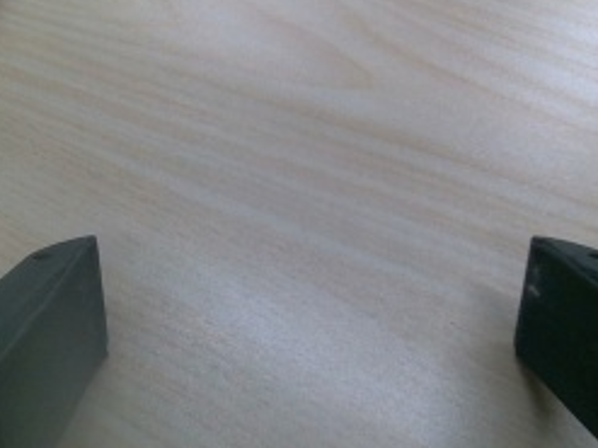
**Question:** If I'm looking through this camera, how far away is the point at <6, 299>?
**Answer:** The point at <6, 299> lies at roughly 7.3 cm from the camera.

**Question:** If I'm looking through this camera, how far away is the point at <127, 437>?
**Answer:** The point at <127, 437> lies at roughly 11.1 cm from the camera.

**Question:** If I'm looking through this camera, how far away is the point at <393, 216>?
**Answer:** The point at <393, 216> lies at roughly 13.9 cm from the camera.

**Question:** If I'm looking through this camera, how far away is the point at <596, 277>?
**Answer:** The point at <596, 277> lies at roughly 8.2 cm from the camera.

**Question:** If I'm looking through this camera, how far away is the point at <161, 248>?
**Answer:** The point at <161, 248> lies at roughly 13.4 cm from the camera.

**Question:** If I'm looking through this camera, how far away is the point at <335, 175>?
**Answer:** The point at <335, 175> lies at roughly 14.5 cm from the camera.

